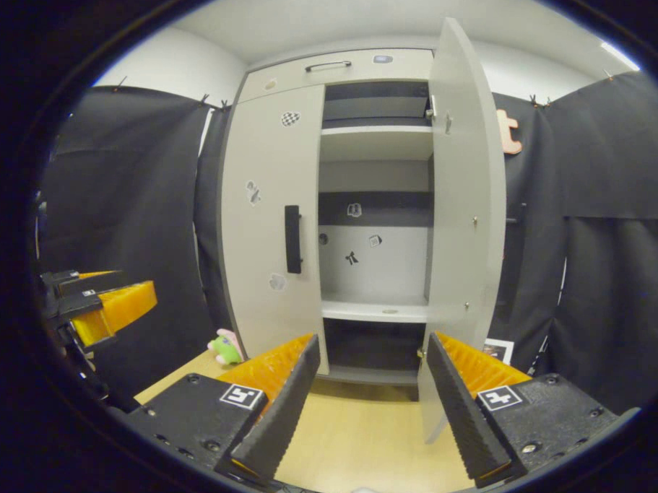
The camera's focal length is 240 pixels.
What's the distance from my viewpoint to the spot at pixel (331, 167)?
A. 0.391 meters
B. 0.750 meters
B

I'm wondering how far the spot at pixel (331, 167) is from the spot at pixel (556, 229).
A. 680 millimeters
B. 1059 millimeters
B

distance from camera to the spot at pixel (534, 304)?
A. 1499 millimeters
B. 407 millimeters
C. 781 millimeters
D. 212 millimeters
C

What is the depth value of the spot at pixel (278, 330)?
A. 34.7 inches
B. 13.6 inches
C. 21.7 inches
C

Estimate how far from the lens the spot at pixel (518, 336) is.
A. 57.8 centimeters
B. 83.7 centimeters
B

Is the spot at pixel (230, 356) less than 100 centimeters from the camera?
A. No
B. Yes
B

